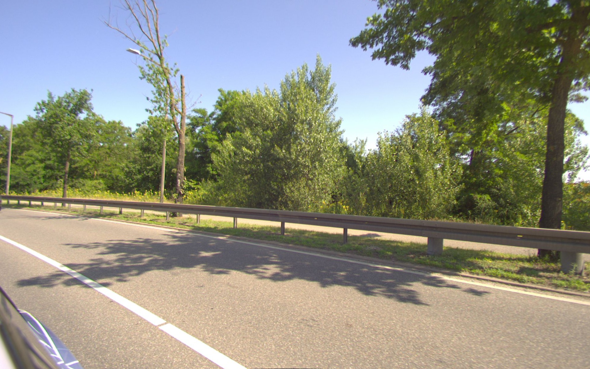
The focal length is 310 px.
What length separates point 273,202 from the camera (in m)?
16.5

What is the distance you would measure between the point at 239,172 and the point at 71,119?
11.9 m

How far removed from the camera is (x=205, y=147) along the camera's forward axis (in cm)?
2921

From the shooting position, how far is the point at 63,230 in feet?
34.5

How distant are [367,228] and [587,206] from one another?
10835 mm

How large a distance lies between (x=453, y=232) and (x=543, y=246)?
4.02ft

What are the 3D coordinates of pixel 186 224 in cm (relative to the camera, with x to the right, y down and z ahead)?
(-373, 141, 1103)

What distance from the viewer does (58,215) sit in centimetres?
1638

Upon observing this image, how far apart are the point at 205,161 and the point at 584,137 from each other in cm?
2556

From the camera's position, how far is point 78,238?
8.91 metres

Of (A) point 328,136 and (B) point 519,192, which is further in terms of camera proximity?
(A) point 328,136

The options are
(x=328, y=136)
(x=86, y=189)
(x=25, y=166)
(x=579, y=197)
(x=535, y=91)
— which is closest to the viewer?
(x=535, y=91)

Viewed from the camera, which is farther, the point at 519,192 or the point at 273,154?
the point at 273,154

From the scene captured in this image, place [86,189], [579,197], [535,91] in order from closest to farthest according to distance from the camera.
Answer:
1. [535,91]
2. [579,197]
3. [86,189]

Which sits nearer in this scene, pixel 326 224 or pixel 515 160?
pixel 326 224

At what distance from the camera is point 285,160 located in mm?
14760

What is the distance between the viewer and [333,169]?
630 inches

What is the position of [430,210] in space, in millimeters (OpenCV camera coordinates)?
(5634, 1056, 12280)

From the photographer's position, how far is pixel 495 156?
1216 cm

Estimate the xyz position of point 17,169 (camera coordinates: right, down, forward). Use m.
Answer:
(-37.74, -1.83, 42.39)

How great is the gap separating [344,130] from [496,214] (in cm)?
771

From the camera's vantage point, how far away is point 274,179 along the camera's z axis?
17.0 meters

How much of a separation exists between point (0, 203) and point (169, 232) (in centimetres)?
1447
